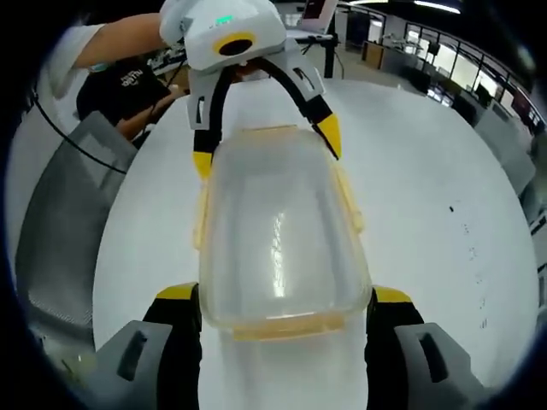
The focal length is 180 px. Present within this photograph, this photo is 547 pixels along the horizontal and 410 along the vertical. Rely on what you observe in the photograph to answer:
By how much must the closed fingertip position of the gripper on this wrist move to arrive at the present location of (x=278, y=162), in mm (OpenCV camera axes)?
(-13, -91, 11)

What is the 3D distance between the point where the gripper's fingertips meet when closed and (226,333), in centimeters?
9.2

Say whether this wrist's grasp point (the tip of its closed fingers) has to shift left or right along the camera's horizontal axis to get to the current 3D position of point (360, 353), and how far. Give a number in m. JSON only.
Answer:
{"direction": "right", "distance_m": 0.066}

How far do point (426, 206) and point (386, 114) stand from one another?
261 mm

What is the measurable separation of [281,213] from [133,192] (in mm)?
288

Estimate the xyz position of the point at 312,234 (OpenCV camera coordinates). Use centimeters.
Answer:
(1.9, 1.5, 10.4)

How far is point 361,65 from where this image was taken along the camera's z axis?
3.110m

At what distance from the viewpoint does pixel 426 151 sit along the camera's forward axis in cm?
26.4

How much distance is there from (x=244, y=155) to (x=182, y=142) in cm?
23.4

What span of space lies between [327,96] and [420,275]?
1.372ft

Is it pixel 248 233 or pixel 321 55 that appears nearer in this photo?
pixel 248 233

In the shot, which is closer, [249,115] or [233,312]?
[233,312]

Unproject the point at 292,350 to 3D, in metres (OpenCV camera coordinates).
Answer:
(0.012, 0.131, 0.128)

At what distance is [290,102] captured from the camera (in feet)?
1.154

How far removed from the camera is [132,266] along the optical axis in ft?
0.566

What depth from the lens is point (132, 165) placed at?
0.926 feet

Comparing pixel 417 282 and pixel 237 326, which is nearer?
pixel 237 326

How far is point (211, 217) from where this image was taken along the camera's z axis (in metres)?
0.117

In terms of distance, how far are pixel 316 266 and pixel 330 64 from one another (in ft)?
2.580

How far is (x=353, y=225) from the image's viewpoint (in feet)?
0.361

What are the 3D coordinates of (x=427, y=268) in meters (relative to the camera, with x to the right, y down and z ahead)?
(0.178, 0.073, 0.155)

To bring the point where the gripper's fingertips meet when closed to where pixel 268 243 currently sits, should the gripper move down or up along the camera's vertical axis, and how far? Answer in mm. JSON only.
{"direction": "up", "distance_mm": 35}

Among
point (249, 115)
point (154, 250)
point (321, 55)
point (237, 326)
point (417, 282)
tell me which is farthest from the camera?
point (321, 55)

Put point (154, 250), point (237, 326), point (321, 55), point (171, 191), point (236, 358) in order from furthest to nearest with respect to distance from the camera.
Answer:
point (321, 55), point (171, 191), point (154, 250), point (236, 358), point (237, 326)

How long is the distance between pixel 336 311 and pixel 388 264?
0.405 ft

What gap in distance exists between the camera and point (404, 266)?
162mm

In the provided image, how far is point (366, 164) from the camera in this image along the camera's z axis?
242 mm
